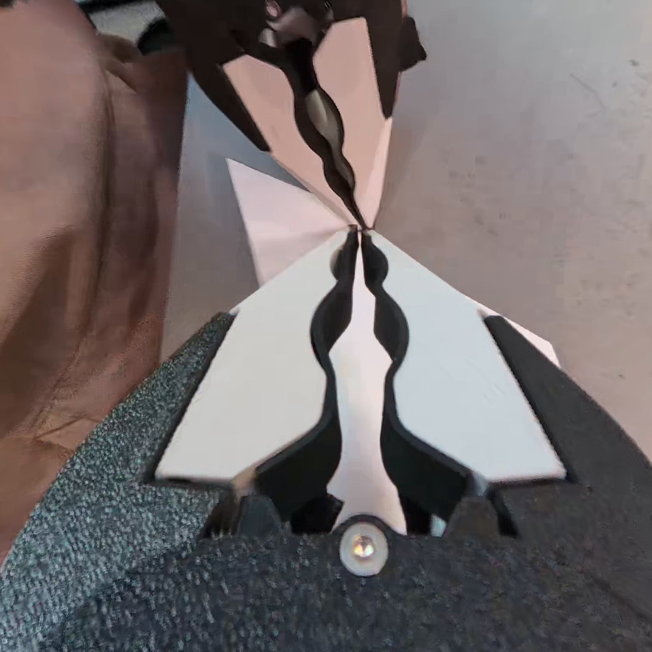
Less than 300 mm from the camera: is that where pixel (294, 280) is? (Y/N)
Y
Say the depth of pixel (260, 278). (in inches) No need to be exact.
10 in
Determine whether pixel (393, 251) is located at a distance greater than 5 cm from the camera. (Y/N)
Y
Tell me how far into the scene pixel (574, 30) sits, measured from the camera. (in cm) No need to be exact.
21 cm
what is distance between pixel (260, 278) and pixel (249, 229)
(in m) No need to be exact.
0.03 m
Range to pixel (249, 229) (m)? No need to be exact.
0.25 m
